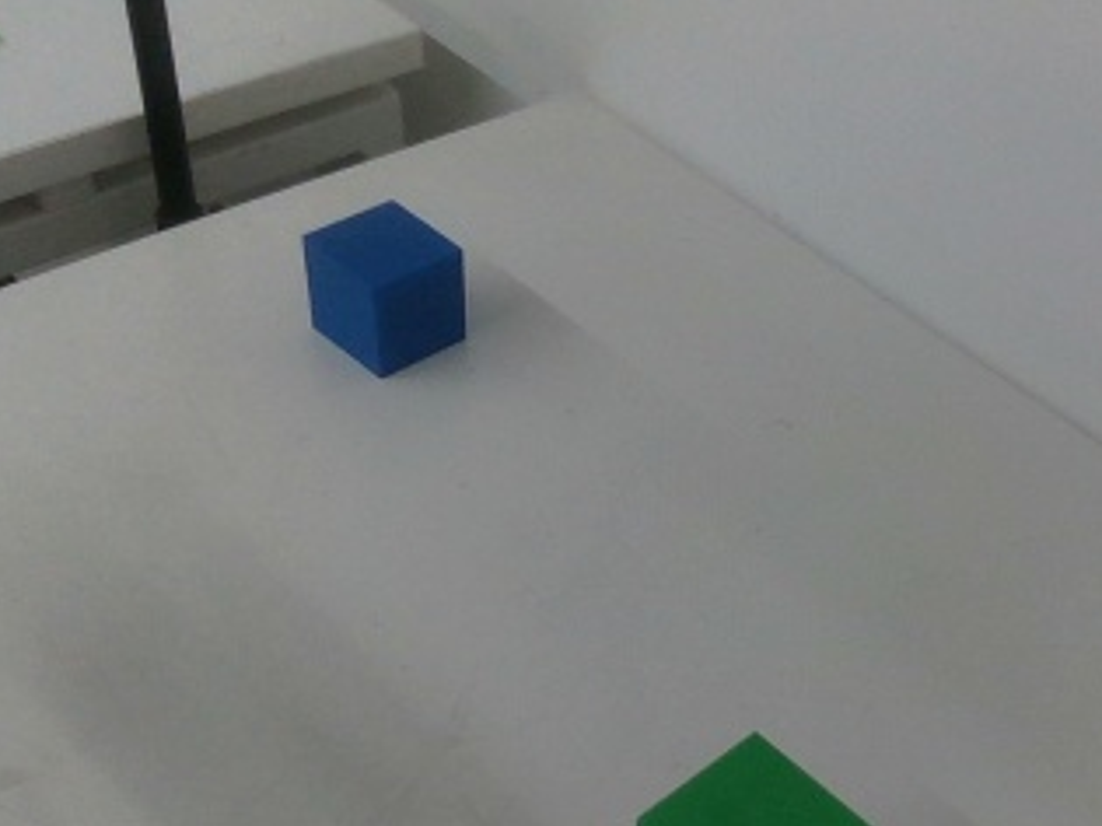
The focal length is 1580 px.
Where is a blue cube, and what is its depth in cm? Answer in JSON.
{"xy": [379, 257], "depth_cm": 70.8}
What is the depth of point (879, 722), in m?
0.626
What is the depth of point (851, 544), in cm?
69.7
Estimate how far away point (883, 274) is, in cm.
82.7
